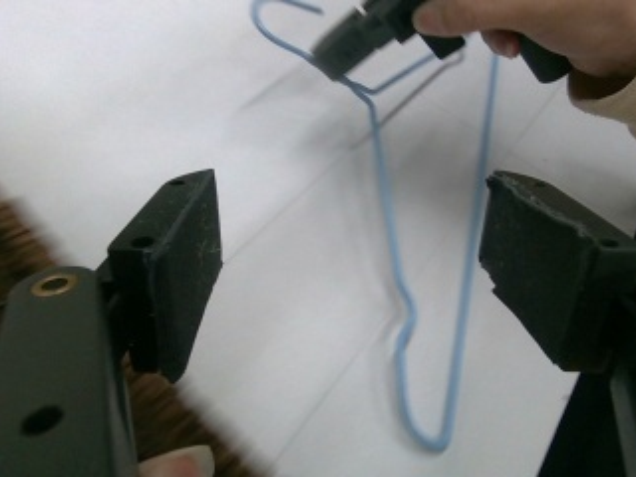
From where the camera sits, does the spot at pixel (x=587, y=148) lie nearer than the spot at pixel (x=261, y=448)?

No

From where the camera sits, does the spot at pixel (x=440, y=118) lie nearer than the spot at pixel (x=249, y=317)?

No

From where the camera sits, does the spot at pixel (x=400, y=80) lie nearer than the spot at pixel (x=595, y=48)?

No

Estimate how far from the lens the spot at pixel (x=30, y=110) is. Use cm.

29.1

distance from the spot at pixel (x=261, y=448) to the spot at pixel (x=30, y=110) in cm?

26.4

